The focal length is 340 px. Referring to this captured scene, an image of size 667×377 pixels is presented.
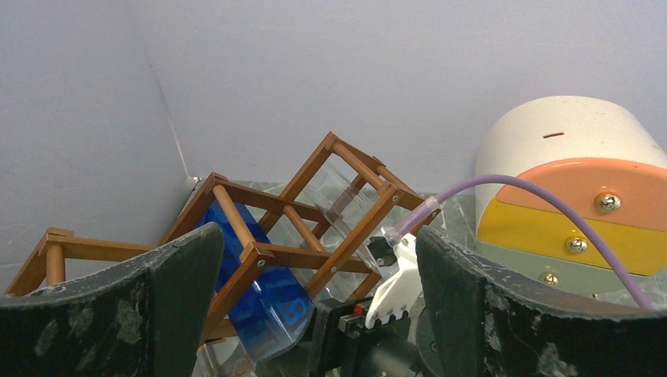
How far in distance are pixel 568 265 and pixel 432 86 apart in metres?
0.332

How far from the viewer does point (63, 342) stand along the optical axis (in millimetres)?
59

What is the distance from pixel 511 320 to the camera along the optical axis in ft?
0.238

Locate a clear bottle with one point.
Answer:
(350, 195)

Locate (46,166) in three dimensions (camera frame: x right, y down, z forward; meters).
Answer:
(-0.341, -0.029, 0.401)

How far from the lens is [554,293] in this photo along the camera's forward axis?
78 millimetres

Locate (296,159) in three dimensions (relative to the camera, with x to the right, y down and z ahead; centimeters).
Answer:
(-7.4, -6.3, 69.3)

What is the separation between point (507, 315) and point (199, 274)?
0.098 meters

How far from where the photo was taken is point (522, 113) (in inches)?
19.49

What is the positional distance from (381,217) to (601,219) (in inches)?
10.57

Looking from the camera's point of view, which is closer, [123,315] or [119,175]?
[123,315]

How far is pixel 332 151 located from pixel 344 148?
20 millimetres

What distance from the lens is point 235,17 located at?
0.528 m

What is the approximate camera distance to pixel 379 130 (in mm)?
628

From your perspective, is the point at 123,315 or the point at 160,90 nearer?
the point at 123,315

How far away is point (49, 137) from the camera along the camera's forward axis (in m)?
0.402

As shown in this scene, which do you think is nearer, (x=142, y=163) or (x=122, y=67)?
(x=122, y=67)

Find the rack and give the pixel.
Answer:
(315, 203)

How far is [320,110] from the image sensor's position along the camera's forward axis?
616 millimetres
